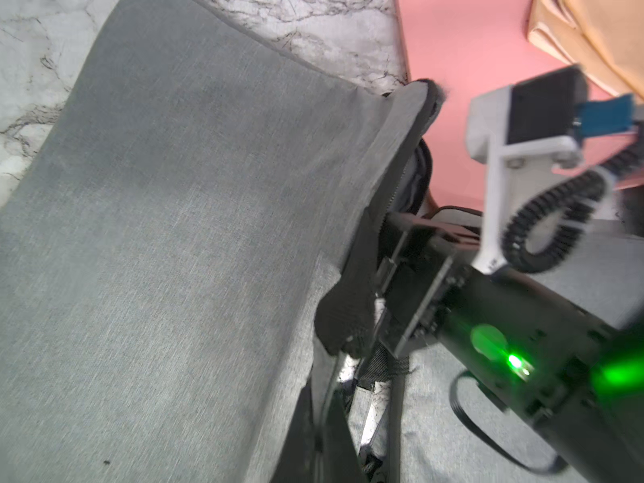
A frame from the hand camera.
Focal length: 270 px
depth reading for the spot at pixel x=485, y=56 ... 11.8 inches.
Euclidean distance the spot at pixel x=233, y=228 to the spot at pixel x=485, y=56 ... 12.3 inches.
measured depth of the spot at pixel x=106, y=275 ... 8.2 inches.
the spot at pixel x=504, y=22 minus the spot at pixel x=112, y=375 depth ... 3.9 inches.
line length the spot at pixel x=8, y=270 to the spot at pixel x=504, y=22 ... 20.2 inches.
d(the spot at pixel x=112, y=375, the spot at pixel x=130, y=448) ... 2.2 inches.
